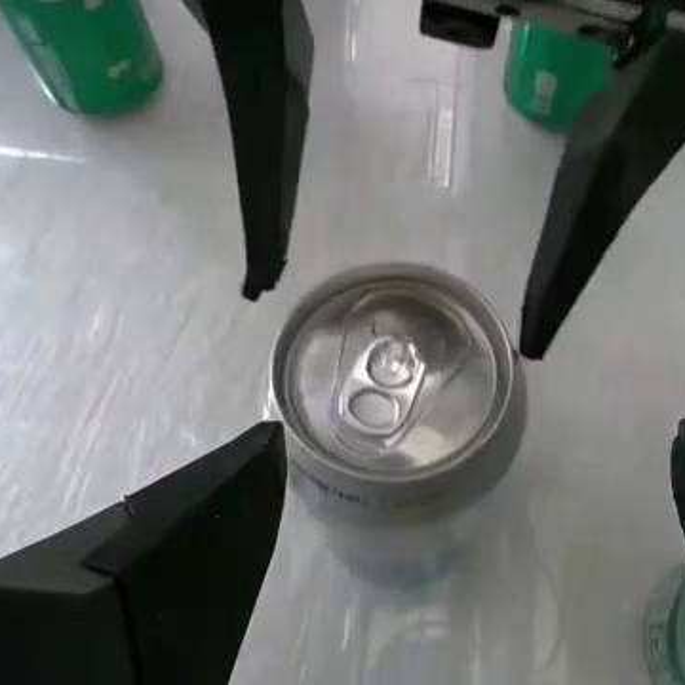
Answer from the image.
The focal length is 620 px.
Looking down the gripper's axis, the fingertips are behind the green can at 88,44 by 234 mm.
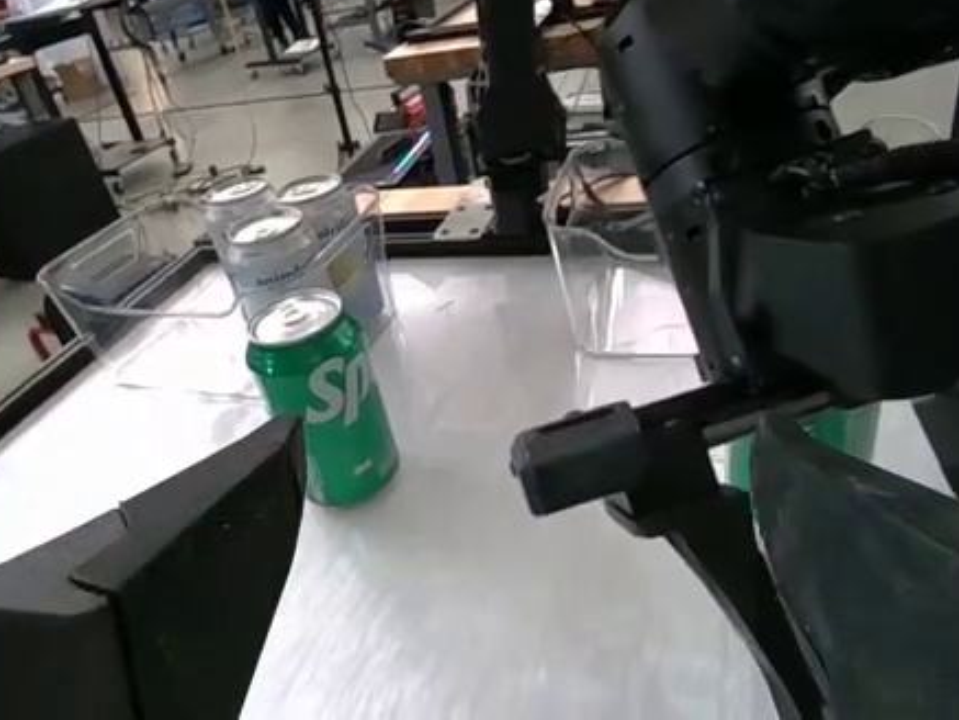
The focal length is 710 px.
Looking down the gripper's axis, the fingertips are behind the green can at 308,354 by 249 mm.
